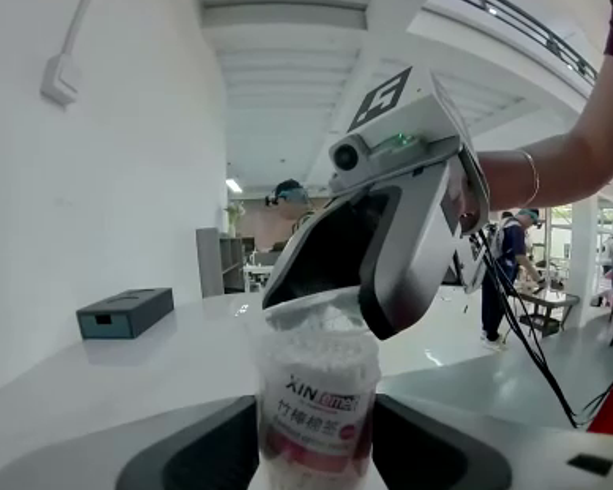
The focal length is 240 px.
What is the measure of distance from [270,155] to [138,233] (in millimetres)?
3769

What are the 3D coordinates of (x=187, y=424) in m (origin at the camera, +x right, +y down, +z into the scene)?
(-0.037, 0.052, 0.055)

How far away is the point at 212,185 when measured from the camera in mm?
1782

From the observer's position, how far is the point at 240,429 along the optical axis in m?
0.065

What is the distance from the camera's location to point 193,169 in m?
1.354

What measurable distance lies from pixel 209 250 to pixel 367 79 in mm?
2167

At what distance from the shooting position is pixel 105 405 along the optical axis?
0.214 m

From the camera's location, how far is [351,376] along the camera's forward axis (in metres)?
0.065

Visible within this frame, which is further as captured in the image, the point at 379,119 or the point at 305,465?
the point at 379,119

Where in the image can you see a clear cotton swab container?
(316,416)

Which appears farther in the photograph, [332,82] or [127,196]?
[332,82]

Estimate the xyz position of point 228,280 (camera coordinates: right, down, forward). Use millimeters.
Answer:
(-529, 232, 1556)

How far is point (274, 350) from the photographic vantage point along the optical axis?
71 millimetres

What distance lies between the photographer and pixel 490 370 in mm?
302

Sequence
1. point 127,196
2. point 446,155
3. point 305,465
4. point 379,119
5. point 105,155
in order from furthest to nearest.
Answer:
point 127,196 > point 105,155 > point 379,119 > point 446,155 > point 305,465

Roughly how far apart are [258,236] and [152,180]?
11.339 ft

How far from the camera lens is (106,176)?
22.53 inches

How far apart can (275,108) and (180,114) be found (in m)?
2.053
